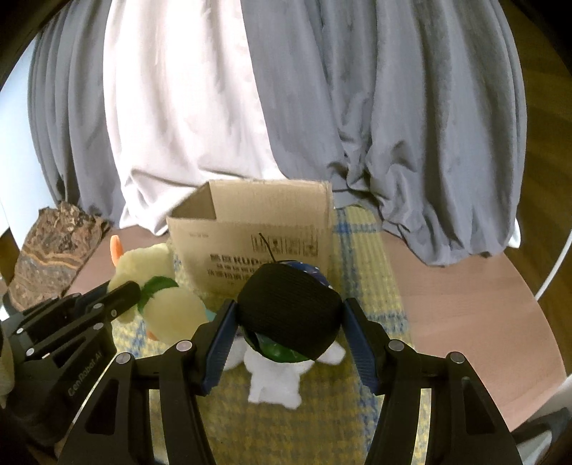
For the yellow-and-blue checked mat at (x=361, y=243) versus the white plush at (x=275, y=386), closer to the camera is the white plush.
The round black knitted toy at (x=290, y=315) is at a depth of 10.0 cm.
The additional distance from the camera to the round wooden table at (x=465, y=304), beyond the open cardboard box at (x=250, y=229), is 4.6 cm.
